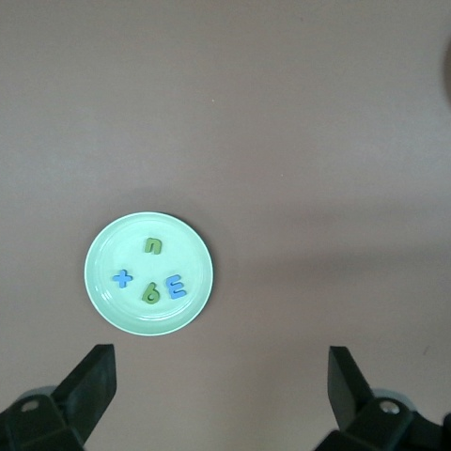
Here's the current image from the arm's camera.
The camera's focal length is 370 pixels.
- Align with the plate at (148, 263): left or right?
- Left.
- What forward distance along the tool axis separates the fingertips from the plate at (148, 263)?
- 16.7in.
